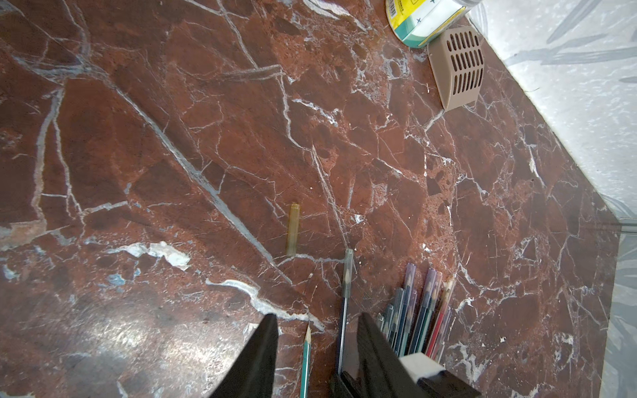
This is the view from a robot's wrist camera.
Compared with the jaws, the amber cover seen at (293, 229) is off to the left.
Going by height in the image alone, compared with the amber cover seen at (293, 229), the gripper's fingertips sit lower.
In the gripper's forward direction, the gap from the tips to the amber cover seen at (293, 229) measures 5 in.
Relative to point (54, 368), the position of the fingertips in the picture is higher.
